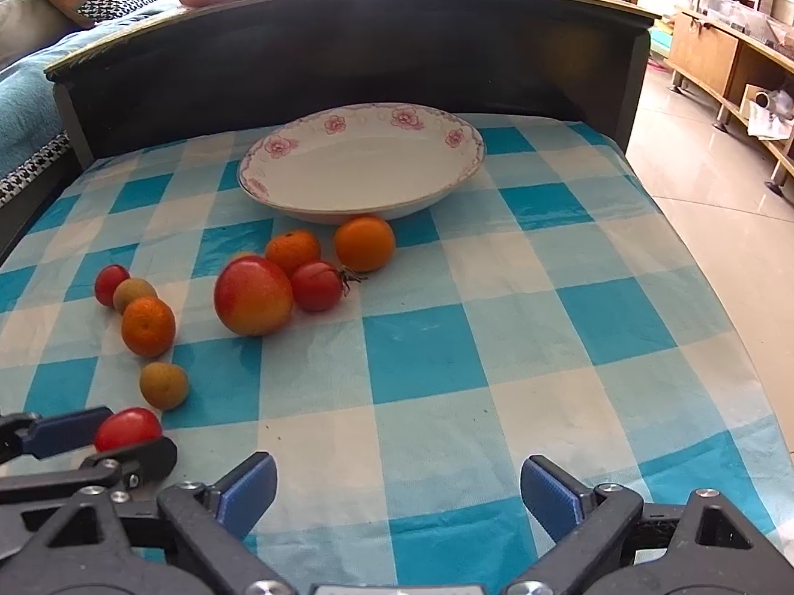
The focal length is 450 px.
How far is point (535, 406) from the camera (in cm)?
20.0
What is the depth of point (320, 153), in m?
0.343
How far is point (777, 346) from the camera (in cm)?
56.2
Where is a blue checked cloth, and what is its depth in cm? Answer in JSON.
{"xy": [538, 312], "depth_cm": 23.5}
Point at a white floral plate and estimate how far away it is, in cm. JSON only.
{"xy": [385, 160], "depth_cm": 33.1}
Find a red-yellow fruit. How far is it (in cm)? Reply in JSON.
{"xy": [251, 290], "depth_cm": 20.9}
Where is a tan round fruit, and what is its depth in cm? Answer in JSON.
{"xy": [128, 290], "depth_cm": 23.3}
